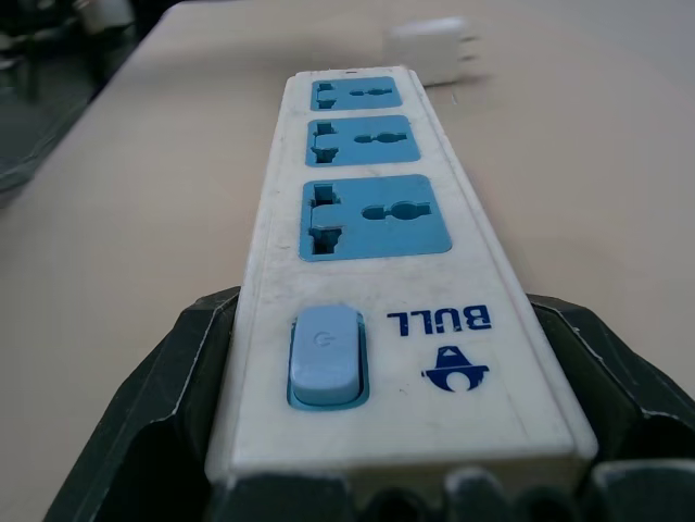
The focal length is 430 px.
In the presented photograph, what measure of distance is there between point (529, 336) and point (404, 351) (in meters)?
0.02

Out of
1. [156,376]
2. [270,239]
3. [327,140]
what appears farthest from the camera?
[327,140]

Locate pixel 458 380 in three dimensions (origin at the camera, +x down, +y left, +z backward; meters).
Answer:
(0.018, -0.018, -0.066)

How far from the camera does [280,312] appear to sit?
0.255ft

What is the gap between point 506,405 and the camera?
0.205 ft

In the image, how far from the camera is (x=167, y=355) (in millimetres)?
65

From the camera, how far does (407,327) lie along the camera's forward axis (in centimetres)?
7.4

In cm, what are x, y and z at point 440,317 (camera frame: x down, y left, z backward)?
(1.0, -1.7, -7.5)

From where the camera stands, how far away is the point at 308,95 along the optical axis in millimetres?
157

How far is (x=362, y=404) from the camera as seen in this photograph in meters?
0.06

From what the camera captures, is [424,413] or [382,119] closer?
[424,413]

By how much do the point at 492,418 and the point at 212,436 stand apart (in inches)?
1.62

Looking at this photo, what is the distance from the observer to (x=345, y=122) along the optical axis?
0.455 ft

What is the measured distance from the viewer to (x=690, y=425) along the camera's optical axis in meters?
0.06

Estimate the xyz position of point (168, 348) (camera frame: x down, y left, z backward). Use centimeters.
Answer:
(1.4, 2.7, -6.7)

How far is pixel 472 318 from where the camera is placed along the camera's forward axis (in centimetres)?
7.4

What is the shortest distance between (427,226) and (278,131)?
2.65 inches

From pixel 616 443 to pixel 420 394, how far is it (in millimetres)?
28

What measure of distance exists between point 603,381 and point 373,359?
3.5cm

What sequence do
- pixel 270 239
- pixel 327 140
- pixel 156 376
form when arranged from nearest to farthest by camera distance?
pixel 156 376 → pixel 270 239 → pixel 327 140

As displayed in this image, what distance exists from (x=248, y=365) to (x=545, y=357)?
0.05 m

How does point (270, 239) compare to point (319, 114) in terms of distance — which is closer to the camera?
point (270, 239)
